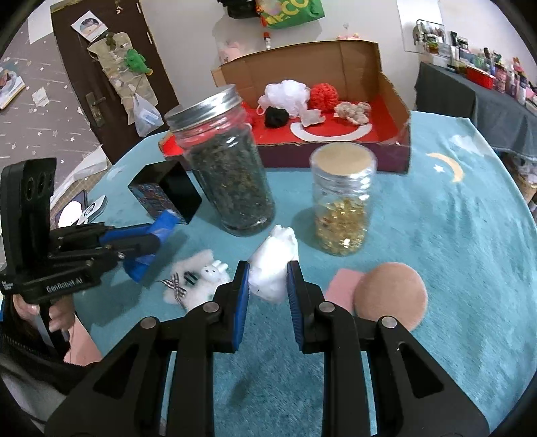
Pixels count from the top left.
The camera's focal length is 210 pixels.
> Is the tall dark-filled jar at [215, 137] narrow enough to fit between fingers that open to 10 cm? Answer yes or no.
Yes
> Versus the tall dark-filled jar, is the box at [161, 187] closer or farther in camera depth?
farther
